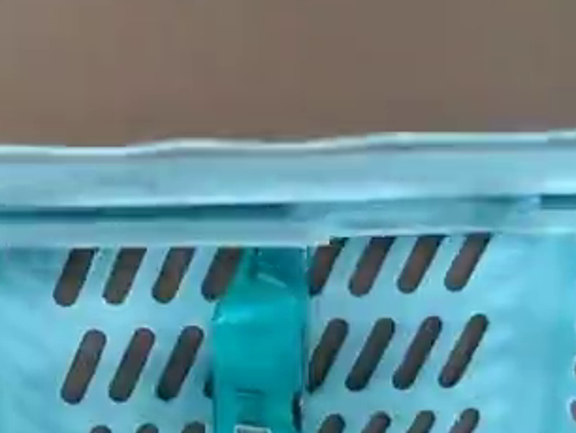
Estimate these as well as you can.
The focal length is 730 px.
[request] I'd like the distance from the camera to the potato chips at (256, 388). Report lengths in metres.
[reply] 0.287 m
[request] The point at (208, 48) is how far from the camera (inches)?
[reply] 11.9 in
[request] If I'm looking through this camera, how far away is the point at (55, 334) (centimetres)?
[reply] 31.4 cm
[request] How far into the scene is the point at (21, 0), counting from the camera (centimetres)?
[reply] 28.6 cm
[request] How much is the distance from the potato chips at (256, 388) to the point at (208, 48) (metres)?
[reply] 0.141 m
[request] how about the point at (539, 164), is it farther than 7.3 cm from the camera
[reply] yes
